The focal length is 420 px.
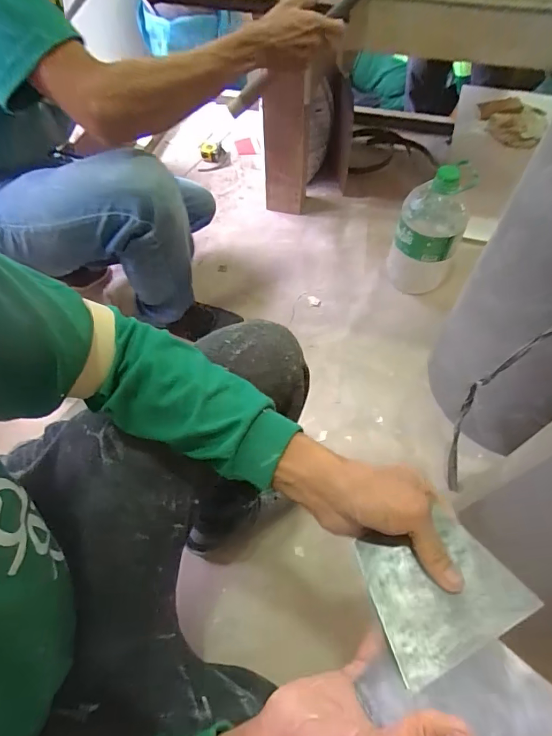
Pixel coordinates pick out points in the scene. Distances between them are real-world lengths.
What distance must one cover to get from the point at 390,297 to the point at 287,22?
616mm

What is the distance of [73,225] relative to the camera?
63.1cm

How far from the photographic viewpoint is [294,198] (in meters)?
1.22

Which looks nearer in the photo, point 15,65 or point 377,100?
point 15,65

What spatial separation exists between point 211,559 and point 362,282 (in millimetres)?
735

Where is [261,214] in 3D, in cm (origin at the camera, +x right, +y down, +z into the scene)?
(-4.2, -45.9, 124.9)

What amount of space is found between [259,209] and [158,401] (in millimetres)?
1042

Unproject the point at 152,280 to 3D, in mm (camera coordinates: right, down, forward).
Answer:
(-210, -149, 708)

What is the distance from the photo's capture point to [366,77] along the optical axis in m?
1.82

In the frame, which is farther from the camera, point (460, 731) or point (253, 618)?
point (253, 618)

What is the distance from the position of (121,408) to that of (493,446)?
73.6cm

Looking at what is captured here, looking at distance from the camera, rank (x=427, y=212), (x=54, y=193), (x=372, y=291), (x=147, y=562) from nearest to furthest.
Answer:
(x=147, y=562)
(x=54, y=193)
(x=427, y=212)
(x=372, y=291)

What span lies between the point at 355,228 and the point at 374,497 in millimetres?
1050

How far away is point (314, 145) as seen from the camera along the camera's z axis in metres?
1.24

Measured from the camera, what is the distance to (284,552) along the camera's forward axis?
0.75 m

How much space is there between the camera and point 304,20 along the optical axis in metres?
0.59

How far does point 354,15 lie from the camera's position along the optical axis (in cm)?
72.5

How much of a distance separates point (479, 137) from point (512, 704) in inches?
62.77

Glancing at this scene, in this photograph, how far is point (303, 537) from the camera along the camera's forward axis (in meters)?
0.76

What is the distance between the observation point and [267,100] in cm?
93.0

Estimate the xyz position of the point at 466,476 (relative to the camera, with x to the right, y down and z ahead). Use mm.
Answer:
(381, 217, 833)

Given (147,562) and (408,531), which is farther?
(147,562)

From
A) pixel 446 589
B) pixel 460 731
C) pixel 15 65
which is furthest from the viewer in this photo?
pixel 15 65
